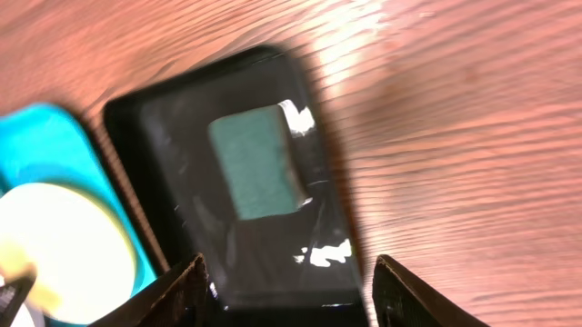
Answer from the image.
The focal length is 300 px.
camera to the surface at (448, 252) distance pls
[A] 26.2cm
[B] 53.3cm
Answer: A
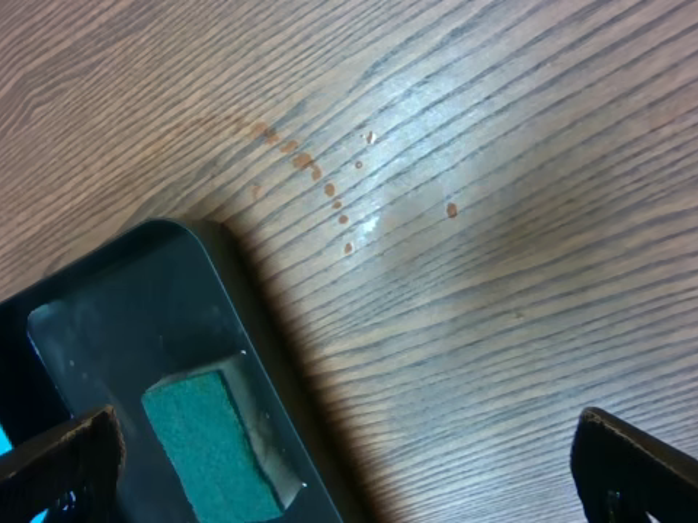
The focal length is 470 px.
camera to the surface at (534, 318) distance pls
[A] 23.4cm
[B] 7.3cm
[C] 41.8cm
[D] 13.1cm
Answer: A
